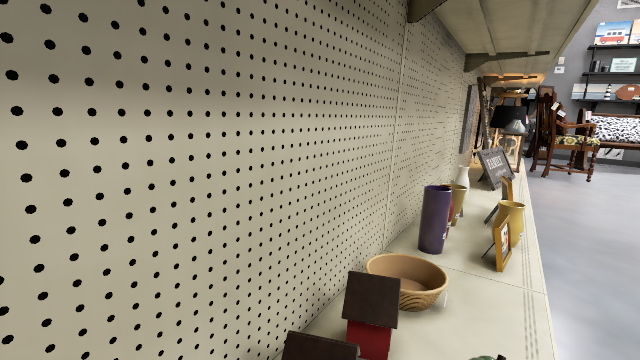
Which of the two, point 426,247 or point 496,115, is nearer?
point 426,247

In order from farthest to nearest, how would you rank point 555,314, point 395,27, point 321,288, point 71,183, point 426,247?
point 555,314 > point 426,247 > point 395,27 > point 321,288 > point 71,183

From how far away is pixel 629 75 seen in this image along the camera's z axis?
5.29 meters

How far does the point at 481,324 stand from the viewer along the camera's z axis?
0.75m

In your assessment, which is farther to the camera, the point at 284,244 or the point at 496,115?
the point at 496,115

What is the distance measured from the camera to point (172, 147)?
361 mm

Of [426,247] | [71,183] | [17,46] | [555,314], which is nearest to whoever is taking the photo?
[17,46]

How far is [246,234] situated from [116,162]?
0.722ft

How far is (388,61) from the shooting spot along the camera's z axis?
0.89 meters

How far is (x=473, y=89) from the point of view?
2314 mm

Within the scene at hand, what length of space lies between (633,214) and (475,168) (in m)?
1.19

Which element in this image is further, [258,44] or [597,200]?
[597,200]

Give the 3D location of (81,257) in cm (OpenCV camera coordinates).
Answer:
(-21.6, 7.0, 29.8)

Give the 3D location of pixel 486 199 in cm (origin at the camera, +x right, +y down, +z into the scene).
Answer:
(95.0, 11.1, 187.9)

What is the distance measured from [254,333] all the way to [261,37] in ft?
1.51

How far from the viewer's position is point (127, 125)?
315 millimetres

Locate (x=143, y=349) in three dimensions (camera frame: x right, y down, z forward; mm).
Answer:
(-198, 190, 368)

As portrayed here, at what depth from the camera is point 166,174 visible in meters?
0.36

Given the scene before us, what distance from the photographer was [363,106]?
0.79m

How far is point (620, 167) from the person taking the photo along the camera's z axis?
17.626 feet

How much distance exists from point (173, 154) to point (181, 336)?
23.0 centimetres

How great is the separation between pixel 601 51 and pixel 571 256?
5660 millimetres

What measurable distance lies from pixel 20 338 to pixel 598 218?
10.348 ft
